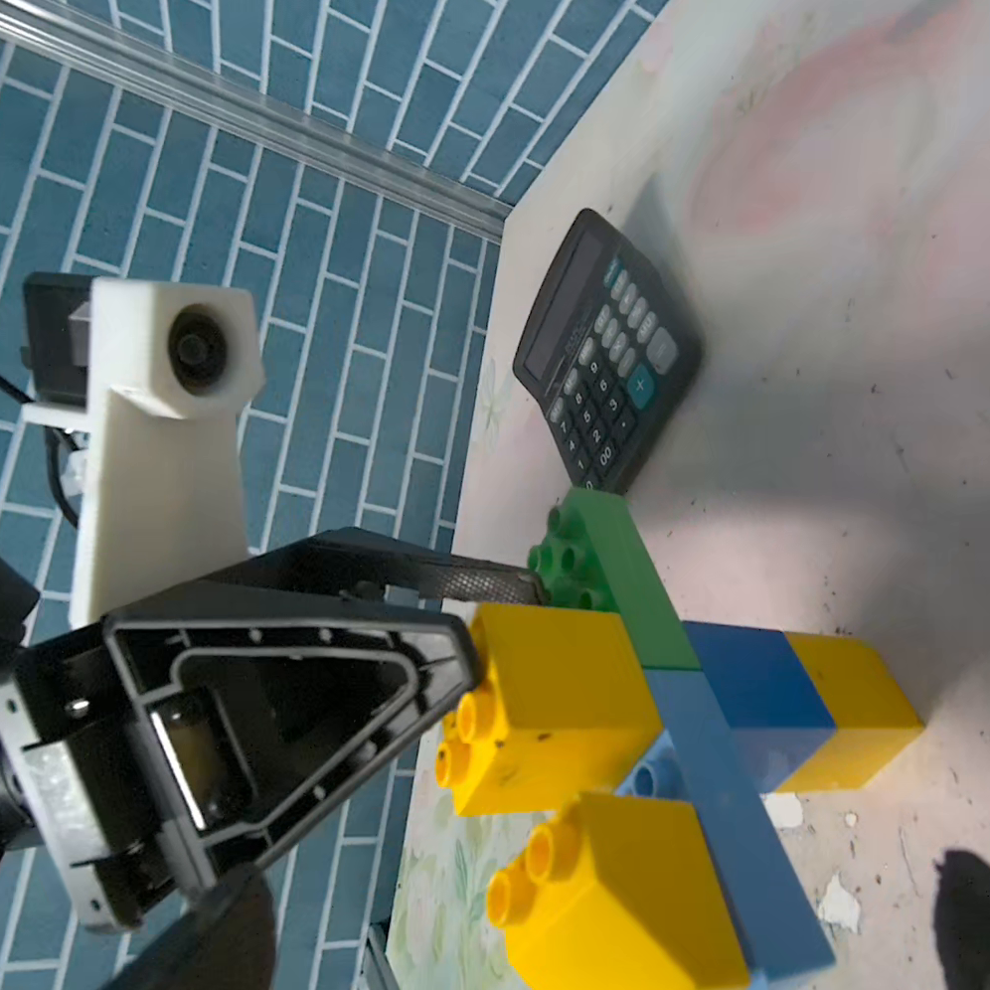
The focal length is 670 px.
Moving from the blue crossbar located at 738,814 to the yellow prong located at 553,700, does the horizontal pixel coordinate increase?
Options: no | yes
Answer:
no
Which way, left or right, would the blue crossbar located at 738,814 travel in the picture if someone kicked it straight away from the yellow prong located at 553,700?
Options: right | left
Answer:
right
